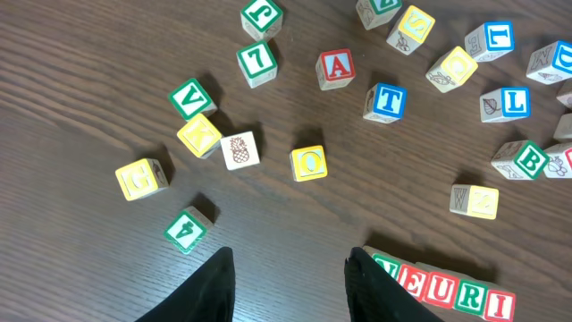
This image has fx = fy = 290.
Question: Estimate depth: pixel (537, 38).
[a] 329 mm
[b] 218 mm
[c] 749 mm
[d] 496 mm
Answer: [a] 329 mm

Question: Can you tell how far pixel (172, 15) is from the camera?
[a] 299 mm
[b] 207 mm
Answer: [a] 299 mm

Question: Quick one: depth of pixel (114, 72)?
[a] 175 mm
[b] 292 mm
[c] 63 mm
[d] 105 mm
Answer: [b] 292 mm

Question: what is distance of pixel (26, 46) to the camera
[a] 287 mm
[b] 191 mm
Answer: [a] 287 mm

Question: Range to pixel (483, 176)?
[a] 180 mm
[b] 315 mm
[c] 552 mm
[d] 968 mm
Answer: [b] 315 mm

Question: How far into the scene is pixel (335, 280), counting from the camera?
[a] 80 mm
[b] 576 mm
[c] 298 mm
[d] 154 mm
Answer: [c] 298 mm

